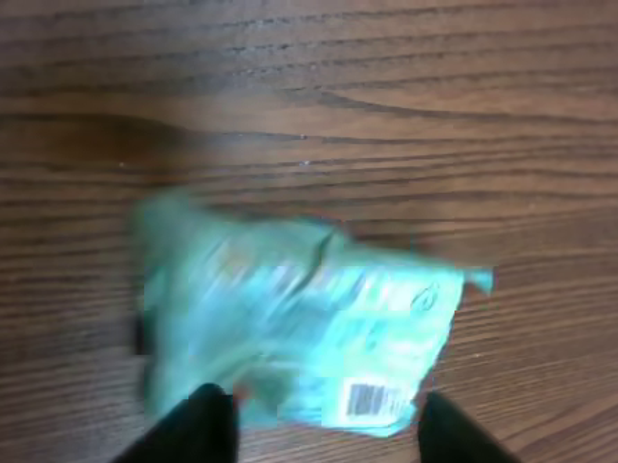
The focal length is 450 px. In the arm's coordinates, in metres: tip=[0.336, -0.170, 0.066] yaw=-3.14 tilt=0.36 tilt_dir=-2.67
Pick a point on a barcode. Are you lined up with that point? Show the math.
Barcode: at (370, 399)
Spot straight below the gripper: (261, 299)
Offset right in the image ≈ 0.038 m
Offset up in the image ≈ -0.042 m
Image right, in the arm's axes = (cos(yaw), sin(yaw)) = (cos(-3.14), sin(-3.14)) = (-1.000, -0.002)
Image up, in the arm's axes = (-sin(yaw), cos(yaw)) = (0.002, -1.000)
Move = offset right × image right + offset up × image up = 0.038 × (-1.000, -0.002) + (-0.042) × (0.002, -1.000) = (-0.038, 0.042) m
Target = tip + move = (0.336, -0.170) + (-0.038, 0.042) = (0.298, -0.128) m
Distance to move = √((-0.038)² + 0.042²) = 0.057 m
Lined up (within 0.02 m)? 0.057 ≥ 0.02, so no
